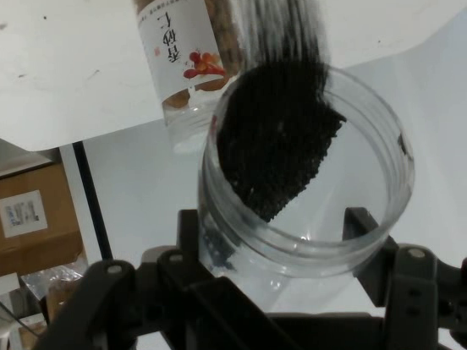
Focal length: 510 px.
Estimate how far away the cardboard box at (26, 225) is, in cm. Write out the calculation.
True span ≈ 24.1 cm
Endpoints: (14, 176), (37, 270)
Apparent span = √((37 − 14)² + (270 − 176)²) = 97 px
Distance = focal length × true span / apparent span = 510 × 24.1 / 97 = 126.7 cm
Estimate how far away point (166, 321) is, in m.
0.14
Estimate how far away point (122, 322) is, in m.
0.14
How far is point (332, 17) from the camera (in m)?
0.53
